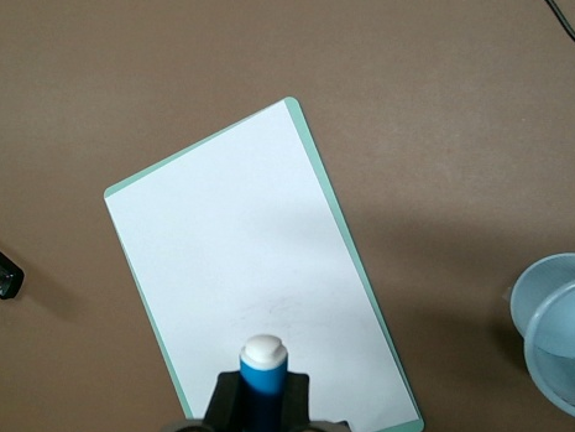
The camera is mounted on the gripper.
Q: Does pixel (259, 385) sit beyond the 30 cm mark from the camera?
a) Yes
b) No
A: b) No
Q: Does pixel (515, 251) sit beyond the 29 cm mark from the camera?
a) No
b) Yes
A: b) Yes
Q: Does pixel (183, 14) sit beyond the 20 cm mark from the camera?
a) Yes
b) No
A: a) Yes
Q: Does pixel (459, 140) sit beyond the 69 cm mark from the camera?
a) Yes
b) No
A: b) No
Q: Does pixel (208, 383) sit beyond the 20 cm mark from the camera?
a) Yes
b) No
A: a) Yes
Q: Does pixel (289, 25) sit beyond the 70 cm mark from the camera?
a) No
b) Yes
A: a) No
